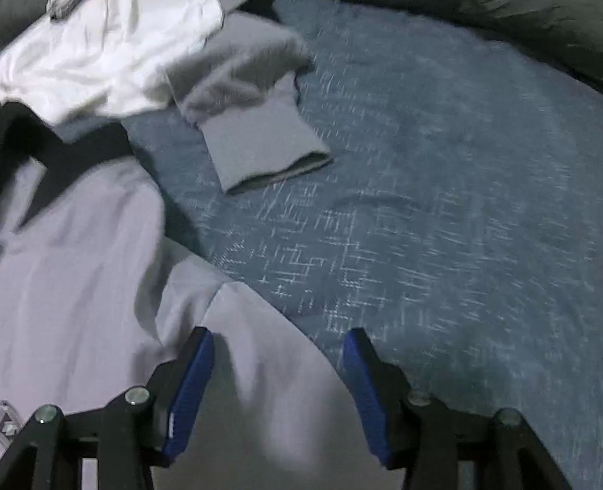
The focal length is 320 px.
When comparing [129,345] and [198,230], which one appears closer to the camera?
[129,345]

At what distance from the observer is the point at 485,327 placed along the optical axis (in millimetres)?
151

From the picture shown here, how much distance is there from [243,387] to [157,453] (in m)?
0.050

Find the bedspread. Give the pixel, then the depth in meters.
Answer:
(462, 209), 0.194 meters

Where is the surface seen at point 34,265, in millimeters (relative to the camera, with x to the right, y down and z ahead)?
(-151, 11, 136)

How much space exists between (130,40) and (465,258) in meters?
0.436

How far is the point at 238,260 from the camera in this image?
0.173 metres

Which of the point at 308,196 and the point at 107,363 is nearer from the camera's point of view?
the point at 107,363

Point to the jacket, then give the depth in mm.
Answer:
(45,313), 121 mm

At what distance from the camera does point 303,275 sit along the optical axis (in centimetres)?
16.7

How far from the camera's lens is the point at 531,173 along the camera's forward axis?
0.707 ft

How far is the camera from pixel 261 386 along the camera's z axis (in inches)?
4.38

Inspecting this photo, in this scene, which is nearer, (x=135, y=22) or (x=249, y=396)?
(x=249, y=396)

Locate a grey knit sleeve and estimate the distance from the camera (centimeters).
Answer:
(259, 141), 21.4 centimeters

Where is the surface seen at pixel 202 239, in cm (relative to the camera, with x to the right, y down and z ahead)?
(-5.7, -0.3, 18.0)

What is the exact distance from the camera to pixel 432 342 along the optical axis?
14.7 centimetres

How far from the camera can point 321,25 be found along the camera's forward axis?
1.155ft

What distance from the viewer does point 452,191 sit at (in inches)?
7.95

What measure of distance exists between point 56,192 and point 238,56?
16.6 cm

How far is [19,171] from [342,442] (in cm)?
31.2
